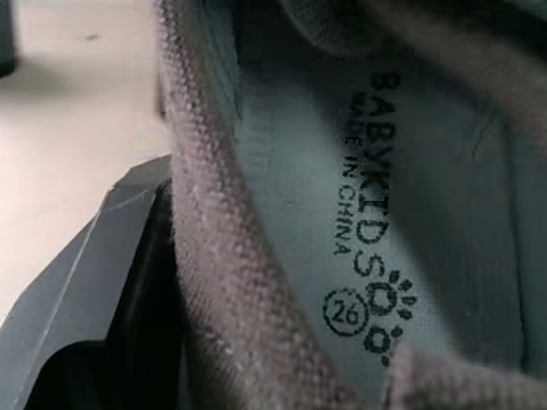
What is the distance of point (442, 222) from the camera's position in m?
0.106

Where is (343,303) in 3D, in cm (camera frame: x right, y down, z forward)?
(1.1, 1.5, 10.1)

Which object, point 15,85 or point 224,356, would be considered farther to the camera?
point 15,85

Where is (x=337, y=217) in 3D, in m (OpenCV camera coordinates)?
(0.011, 0.002, 0.106)

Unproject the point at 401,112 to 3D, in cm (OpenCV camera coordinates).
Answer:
(2.2, -1.6, 10.5)

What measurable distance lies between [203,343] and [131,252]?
0.012m

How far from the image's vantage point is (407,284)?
0.340ft

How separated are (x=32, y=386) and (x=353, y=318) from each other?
5.3 centimetres

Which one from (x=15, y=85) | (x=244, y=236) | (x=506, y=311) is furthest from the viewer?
(x=15, y=85)

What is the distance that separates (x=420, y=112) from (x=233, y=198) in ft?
0.179

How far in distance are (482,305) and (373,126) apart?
0.034 metres

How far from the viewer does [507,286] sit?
10.2 cm

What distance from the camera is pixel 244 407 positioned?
6.3 cm

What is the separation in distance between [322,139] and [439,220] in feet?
0.079

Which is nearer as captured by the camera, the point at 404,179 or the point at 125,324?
the point at 125,324

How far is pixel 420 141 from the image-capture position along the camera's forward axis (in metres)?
0.106

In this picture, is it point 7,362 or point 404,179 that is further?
point 404,179

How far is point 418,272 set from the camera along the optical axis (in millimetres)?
104

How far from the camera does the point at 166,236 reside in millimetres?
75

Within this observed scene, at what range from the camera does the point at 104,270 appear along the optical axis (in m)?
0.068

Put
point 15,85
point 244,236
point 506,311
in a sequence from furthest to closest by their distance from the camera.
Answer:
point 15,85, point 506,311, point 244,236

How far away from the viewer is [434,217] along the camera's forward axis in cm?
10.6
